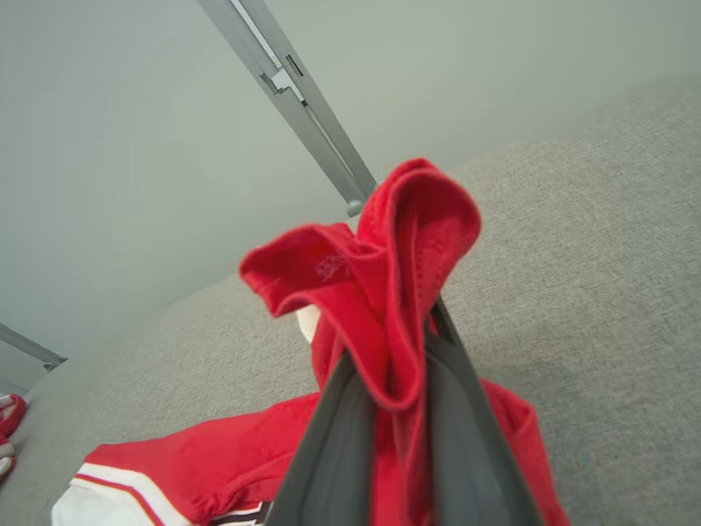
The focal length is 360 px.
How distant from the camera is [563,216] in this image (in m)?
0.230

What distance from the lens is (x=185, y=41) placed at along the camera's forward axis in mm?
526

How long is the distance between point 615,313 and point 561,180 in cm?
12.6

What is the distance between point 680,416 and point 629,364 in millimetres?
27

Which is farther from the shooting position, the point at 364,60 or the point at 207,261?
the point at 207,261

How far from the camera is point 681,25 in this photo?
463 millimetres

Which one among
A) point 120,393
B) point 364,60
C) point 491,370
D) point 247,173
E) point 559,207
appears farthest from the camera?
point 247,173

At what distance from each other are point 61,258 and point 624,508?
94.7cm

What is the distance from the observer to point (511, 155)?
12.48 inches

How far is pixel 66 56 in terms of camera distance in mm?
541

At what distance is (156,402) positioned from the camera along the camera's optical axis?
13.20 inches

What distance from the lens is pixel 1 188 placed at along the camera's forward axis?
0.676m

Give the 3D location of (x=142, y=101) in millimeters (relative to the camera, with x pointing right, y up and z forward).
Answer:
(-318, 248, 581)

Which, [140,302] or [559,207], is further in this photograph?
[140,302]

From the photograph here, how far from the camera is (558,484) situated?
139 mm

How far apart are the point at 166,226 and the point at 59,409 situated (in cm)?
36.6

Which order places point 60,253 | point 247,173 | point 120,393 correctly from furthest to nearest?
point 60,253 → point 247,173 → point 120,393

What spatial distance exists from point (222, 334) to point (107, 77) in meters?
0.463

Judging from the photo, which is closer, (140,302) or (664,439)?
(664,439)

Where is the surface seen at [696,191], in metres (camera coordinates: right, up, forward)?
(0.209, 0.044, 0.191)

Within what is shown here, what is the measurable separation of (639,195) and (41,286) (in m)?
1.044

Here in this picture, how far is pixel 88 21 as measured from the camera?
512 mm

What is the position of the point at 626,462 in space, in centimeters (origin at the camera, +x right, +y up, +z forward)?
(11.1, -8.1, 13.1)
